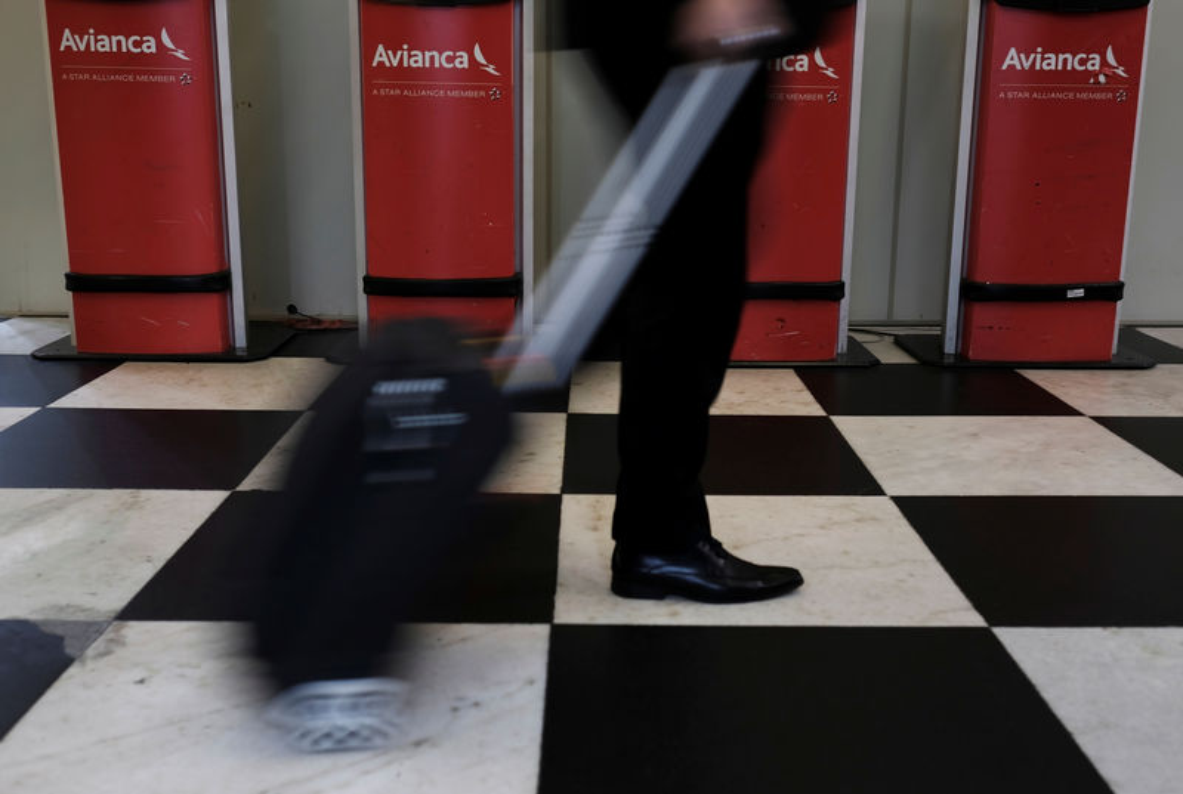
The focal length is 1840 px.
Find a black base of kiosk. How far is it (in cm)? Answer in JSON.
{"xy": [255, 349], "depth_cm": 446.4}
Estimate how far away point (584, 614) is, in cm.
272.4
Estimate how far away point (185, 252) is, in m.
4.334
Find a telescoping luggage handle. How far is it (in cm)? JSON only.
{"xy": [623, 219], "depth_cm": 246.0}
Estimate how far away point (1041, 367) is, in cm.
438.3
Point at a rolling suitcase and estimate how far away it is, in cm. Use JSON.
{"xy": [442, 435], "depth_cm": 223.6}
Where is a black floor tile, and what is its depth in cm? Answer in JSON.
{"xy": [457, 595], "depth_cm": 278.6}
